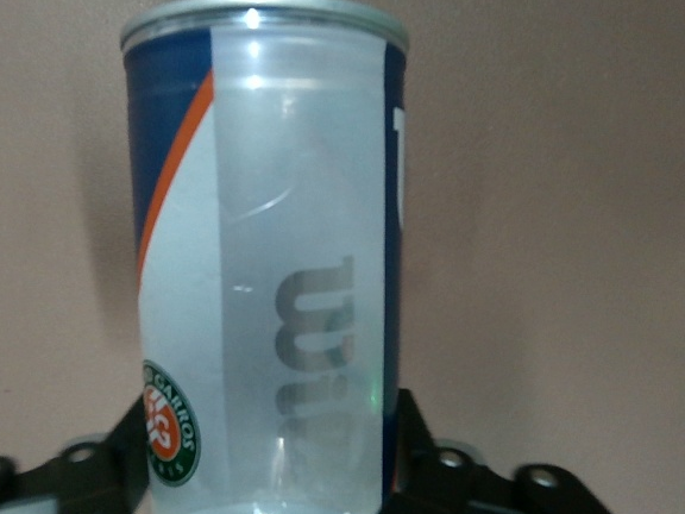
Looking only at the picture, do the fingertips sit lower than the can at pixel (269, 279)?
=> Yes.
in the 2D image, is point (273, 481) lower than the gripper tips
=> Yes.
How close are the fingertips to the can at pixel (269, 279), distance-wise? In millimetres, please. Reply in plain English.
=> The Euclidean distance from the gripper fingertips to the can at pixel (269, 279) is 91 millimetres.
